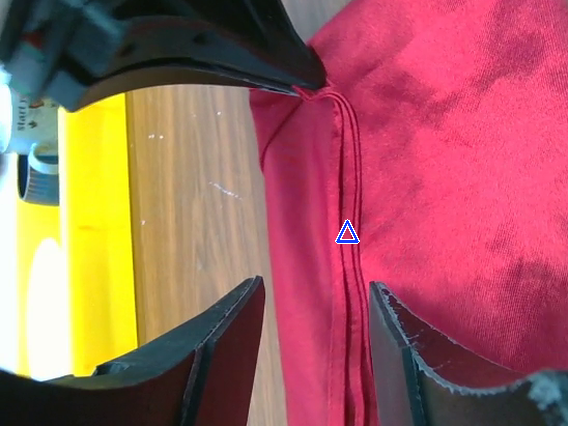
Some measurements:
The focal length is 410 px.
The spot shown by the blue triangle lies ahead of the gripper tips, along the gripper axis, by 4.9 cm.
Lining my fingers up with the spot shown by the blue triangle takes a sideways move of 1.3 cm right.
